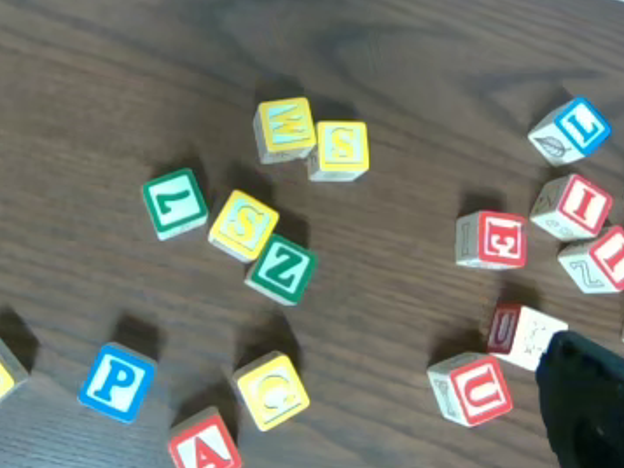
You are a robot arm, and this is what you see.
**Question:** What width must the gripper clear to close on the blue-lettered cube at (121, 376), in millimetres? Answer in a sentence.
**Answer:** From the image, the width of the blue-lettered cube at (121, 376) is estimated at 31 mm.

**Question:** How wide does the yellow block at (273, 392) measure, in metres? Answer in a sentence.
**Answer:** The estimated width of the yellow block at (273, 392) is 0.031 m.

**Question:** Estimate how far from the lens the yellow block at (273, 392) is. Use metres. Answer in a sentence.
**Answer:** Measured from the camera, the yellow block at (273, 392) is 0.297 m away.

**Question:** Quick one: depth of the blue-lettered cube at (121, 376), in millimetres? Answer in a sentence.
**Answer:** From where the picture was taken, the blue-lettered cube at (121, 376) is about 289 mm away.

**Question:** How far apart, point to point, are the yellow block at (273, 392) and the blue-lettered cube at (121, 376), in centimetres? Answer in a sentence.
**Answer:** Taking depth into account, the yellow block at (273, 392) and the blue-lettered cube at (121, 376) are 7.9 cm apart.

